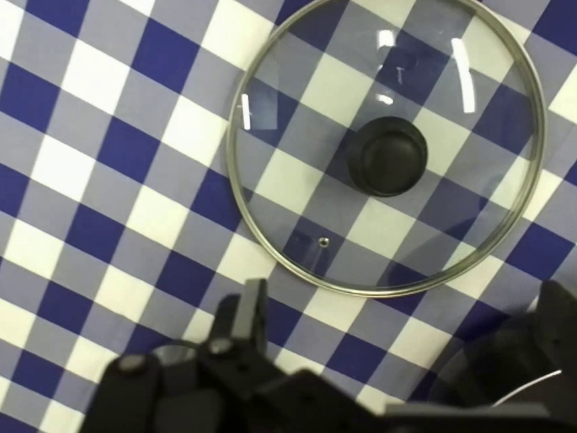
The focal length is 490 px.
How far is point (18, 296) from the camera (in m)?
0.465
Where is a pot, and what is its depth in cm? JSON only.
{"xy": [498, 365], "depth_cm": 39.6}
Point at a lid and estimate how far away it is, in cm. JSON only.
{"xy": [385, 158], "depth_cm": 36.0}
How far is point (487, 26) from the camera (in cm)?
37.8
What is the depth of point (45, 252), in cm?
45.0
